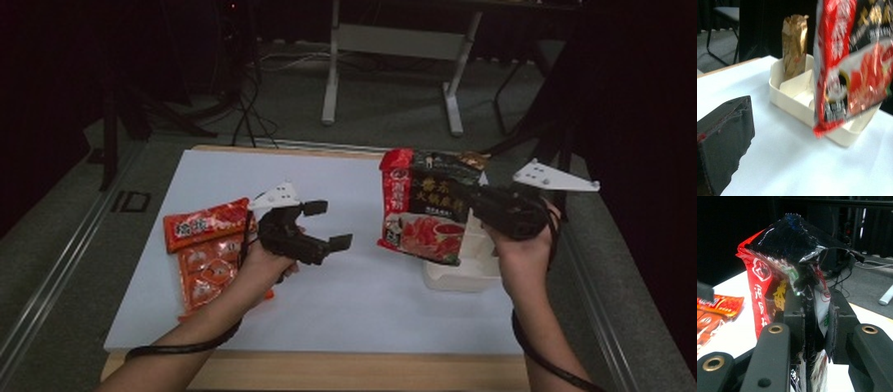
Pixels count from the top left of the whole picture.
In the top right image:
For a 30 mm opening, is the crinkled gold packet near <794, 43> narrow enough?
No.
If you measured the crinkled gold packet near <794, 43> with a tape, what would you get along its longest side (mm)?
133 mm.
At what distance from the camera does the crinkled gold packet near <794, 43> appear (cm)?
37.0 cm.
